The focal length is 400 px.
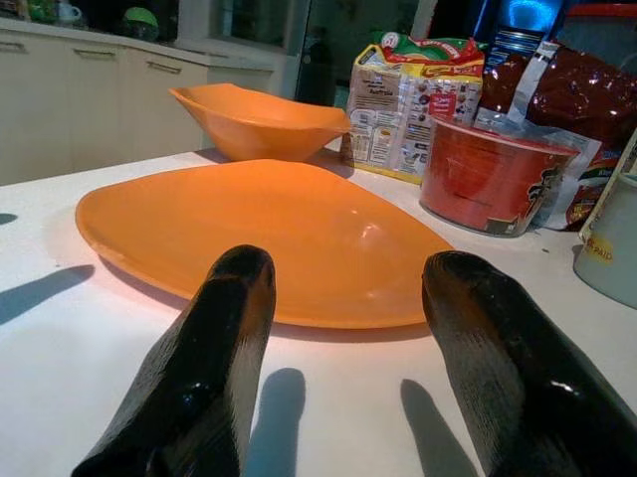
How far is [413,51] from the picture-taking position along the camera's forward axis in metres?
0.521

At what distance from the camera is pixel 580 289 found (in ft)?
0.980

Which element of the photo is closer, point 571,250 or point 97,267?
point 97,267

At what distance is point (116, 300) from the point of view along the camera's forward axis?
0.601 ft

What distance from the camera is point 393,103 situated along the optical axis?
1.510 feet

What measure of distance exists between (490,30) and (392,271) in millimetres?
459

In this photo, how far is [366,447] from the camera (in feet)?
0.454

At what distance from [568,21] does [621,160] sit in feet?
0.637

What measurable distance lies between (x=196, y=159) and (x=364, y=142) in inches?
7.92

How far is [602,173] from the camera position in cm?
39.3

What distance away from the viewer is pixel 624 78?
0.378 metres

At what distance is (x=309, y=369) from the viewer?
0.167 m

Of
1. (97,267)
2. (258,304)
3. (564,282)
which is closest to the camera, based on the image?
(258,304)

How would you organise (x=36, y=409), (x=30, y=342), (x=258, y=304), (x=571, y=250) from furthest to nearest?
1. (x=571, y=250)
2. (x=30, y=342)
3. (x=36, y=409)
4. (x=258, y=304)

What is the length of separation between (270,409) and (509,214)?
295mm

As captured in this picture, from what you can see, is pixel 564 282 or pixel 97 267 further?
pixel 564 282

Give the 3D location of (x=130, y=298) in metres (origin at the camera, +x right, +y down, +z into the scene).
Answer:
(-0.085, 0.030, 0.186)

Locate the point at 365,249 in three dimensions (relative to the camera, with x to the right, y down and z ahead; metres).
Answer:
(0.034, 0.011, 0.272)

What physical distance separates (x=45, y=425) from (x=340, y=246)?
184mm

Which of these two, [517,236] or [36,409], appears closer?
[36,409]

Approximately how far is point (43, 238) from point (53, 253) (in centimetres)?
1.9

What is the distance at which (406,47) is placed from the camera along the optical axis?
0.527m

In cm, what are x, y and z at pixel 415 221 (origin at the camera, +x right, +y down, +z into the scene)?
(7.8, -1.0, 31.6)
